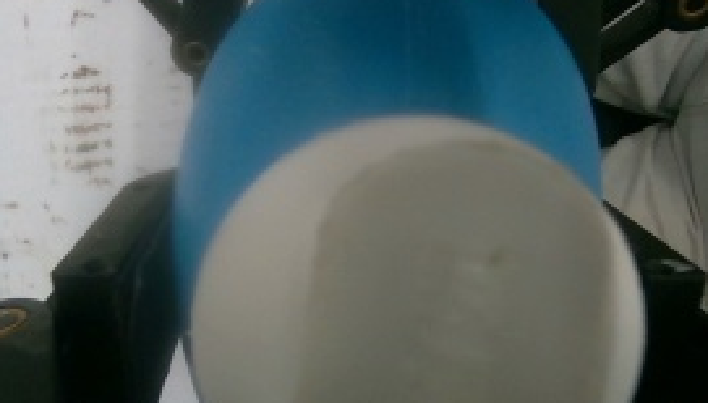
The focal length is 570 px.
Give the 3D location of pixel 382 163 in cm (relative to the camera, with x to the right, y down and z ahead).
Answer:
(0.3, -0.4, 6.2)

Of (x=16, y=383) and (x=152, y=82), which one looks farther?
(x=152, y=82)

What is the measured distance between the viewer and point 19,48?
0.321m

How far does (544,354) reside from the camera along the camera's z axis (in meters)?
0.065

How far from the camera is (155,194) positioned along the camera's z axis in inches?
3.65

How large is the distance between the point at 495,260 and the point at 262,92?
0.035m

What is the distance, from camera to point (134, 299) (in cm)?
7.3

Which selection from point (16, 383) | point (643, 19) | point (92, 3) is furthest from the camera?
point (92, 3)

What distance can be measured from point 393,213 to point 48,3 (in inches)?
13.36

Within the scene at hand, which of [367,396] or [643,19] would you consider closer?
[367,396]

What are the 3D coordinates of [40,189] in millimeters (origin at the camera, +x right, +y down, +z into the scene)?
(-192, -7, 330)

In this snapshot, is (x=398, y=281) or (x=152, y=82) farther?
(x=152, y=82)

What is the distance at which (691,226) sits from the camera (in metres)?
0.475

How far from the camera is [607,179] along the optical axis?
50.5 centimetres

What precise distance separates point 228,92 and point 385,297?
0.035 m

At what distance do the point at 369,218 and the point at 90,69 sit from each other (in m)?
0.318

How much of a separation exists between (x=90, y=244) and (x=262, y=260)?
0.025 m

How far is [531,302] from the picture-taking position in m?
0.064

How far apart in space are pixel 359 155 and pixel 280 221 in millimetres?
12

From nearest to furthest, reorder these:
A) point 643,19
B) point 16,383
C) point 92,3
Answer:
1. point 16,383
2. point 643,19
3. point 92,3

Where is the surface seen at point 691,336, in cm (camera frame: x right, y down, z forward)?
(4.4, 1.8, 8.0)

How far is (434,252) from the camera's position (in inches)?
2.44

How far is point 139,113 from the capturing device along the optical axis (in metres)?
0.328
